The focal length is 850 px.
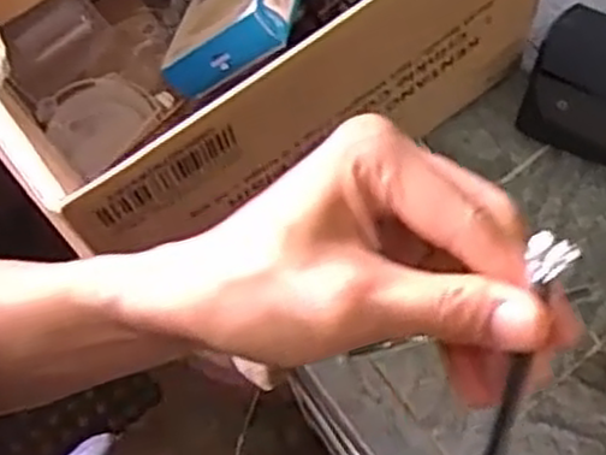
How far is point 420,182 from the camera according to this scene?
0.908 feet

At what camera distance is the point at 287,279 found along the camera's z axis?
27.6 centimetres

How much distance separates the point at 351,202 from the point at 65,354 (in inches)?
6.75

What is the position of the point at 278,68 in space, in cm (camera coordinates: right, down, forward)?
(-1.4, -9.4, 49.9)

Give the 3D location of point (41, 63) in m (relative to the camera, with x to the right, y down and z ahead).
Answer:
(-0.224, -0.142, 0.740)

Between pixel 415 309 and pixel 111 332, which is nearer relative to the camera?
pixel 415 309

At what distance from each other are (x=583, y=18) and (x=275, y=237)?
54.5 centimetres

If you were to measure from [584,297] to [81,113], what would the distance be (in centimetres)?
44.6

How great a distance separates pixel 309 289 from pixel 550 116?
1.610 feet

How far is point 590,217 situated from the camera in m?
0.71

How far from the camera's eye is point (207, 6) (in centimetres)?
72.6

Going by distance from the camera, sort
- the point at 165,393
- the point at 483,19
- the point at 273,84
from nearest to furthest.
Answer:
the point at 273,84, the point at 483,19, the point at 165,393

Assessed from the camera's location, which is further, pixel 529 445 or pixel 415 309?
pixel 529 445

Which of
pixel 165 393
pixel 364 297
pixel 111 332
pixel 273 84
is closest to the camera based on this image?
pixel 364 297

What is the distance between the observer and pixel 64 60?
0.74 m

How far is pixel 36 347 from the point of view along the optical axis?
398 mm

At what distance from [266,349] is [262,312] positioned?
15mm

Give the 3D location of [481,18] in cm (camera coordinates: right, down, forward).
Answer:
(13.7, -16.0, 63.2)

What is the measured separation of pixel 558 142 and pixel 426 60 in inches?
6.89

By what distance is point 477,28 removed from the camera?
63.9 cm

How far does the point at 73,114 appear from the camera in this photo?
0.74m

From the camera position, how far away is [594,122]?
691 mm
